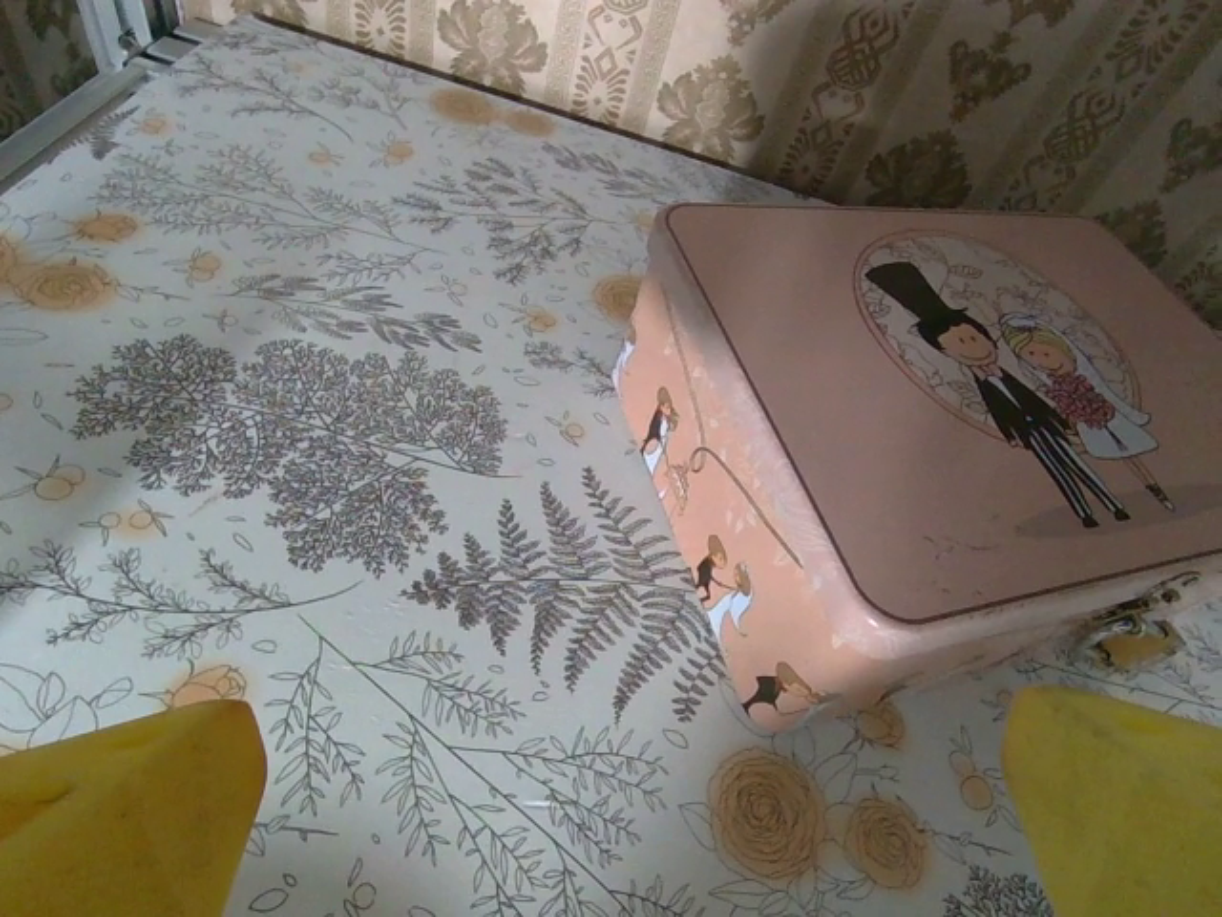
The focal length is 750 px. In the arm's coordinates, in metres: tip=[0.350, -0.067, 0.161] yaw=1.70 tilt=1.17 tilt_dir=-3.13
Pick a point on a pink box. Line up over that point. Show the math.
Pink box: at (917, 423)
Spot straight below the gripper: below the picture
Offset right in the picture ≈ 0.110 m
Offset up in the picture ≈ 0.128 m
Picture right, in the arm's axes = (cos(yaw), sin(yaw)) = (cos(1.70), sin(1.70)) = (-0.129, 0.992)
Picture up, in the arm's axes = (-sin(yaw), cos(yaw)) = (-0.992, -0.129)
Move = offset right · picture right + offset up · picture up = 0.110 · (-0.129, 0.992) + 0.128 · (-0.992, -0.129) = (-0.141, 0.093) m
Target = tip + move = (0.350, -0.067) + (-0.141, 0.093) = (0.209, 0.026) m
Distance to move = √((-0.141)² + 0.093²) = 0.169 m
Lined up before moving (within 0.02 m)? 0.169 ≥ 0.02, so no
